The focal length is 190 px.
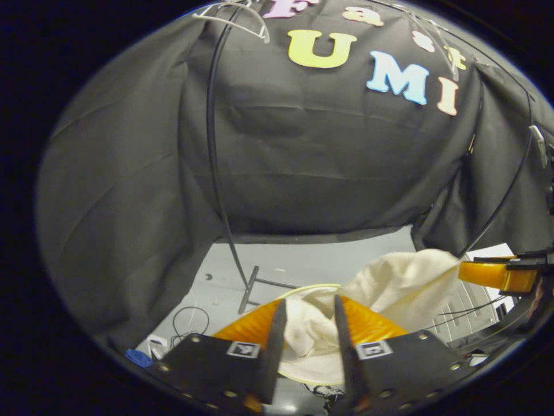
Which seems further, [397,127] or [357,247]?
[357,247]

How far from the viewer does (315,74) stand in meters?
0.553

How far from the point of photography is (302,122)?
0.714 m

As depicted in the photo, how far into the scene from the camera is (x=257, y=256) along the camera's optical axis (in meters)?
1.046

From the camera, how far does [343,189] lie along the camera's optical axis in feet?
3.013

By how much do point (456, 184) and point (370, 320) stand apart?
1.266m

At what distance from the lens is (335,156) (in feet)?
2.629

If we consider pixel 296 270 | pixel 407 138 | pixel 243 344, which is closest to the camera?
pixel 243 344

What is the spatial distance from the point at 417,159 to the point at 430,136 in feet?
0.577

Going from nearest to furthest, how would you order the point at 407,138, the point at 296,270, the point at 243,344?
1. the point at 243,344
2. the point at 407,138
3. the point at 296,270

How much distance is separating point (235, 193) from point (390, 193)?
881mm

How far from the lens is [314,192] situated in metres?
0.944

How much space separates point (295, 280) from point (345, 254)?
1.139ft

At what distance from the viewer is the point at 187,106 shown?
682 millimetres

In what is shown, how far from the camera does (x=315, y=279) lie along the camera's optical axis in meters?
0.872

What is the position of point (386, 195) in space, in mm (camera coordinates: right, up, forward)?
(634, 86, 932)

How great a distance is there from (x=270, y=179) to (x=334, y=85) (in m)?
0.588

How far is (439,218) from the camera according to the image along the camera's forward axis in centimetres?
93.6

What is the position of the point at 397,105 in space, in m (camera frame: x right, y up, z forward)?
(0.517, 0.540, 0.574)

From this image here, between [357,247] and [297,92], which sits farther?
[357,247]

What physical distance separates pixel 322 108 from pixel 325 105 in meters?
0.020

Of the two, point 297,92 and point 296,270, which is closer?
point 297,92

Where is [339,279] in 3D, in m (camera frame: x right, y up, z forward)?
(0.310, -0.427, 0.852)
